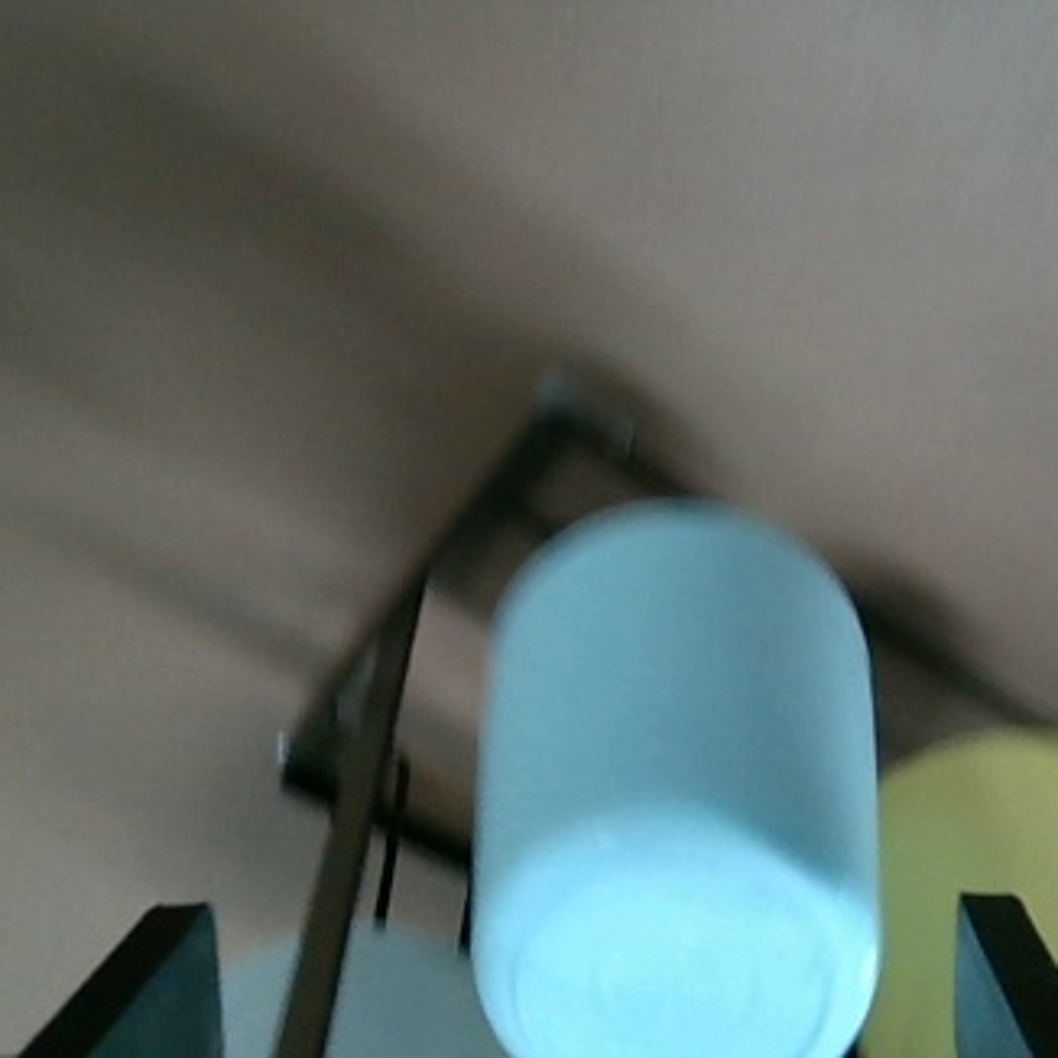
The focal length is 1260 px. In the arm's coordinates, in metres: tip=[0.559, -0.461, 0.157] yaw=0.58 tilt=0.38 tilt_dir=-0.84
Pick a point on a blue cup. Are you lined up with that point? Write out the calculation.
Blue cup: at (683, 825)
Going straight down, the gripper lands at: (592, 856)
Offset right in the image ~ 0.013 m
Offset up in the image ~ 0.006 m
Image right, in the arm's axes = (cos(yaw), sin(yaw)) = (cos(0.58), sin(0.58)) = (0.836, 0.548)
Image up, in the arm's axes = (-sin(yaw), cos(yaw)) = (-0.548, 0.836)
Move = offset right * image right + offset up * image up = 0.013 * (0.836, 0.548) + 0.006 * (-0.548, 0.836) = (0.008, 0.012) m
New position = tip + move = (0.559, -0.461) + (0.008, 0.012) = (0.567, -0.449) m
Length of the move = sqrt(0.008**2 + 0.012**2) = 0.014 m
Lined up (within 0.02 m)? 0.014 < 0.02, so yes
